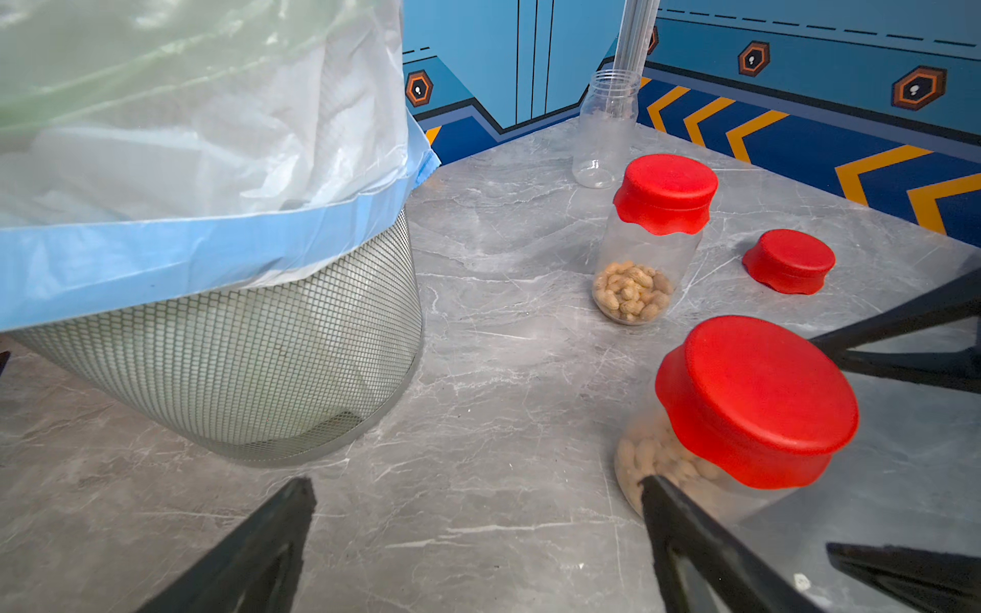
- Work out where to send the fingers, relative to themselves, to reach the jar located at 662,201. I need it in millimeters. Digits only. Count right and up and forward as positive.
= [133, 36, 191]
- Work out how far left or right the red lid located at 757,399 is from the claw. I need it in millimeters. Digits only. Positive means right.
= 117
- how much further forward from the gripper tips to the red lid located at 757,399
I need it in millimeters. Digits only.
= 49
